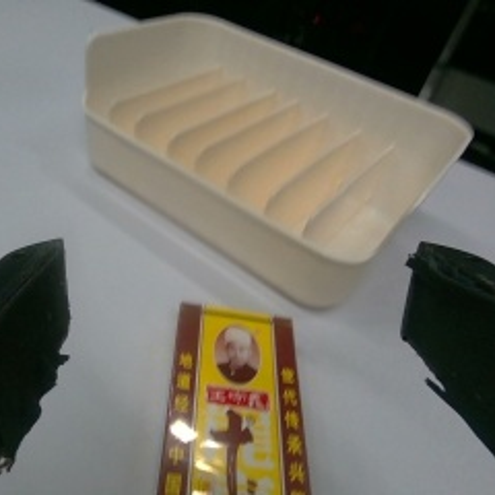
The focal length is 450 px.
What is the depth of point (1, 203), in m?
0.302
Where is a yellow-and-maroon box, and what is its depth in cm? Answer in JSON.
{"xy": [236, 444], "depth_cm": 17.9}
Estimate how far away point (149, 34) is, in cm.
34.2
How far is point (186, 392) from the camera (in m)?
0.193
